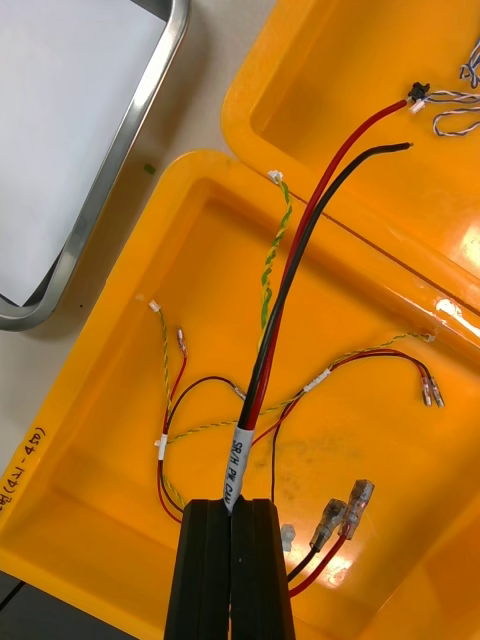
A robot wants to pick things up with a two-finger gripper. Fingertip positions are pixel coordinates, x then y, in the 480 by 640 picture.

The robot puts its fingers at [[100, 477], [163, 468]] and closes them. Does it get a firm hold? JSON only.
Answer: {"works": false, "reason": "blocked"}

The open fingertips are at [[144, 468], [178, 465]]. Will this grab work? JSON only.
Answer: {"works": false, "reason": "blocked"}

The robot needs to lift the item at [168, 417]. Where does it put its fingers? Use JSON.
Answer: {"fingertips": [[148, 428], [182, 438]]}

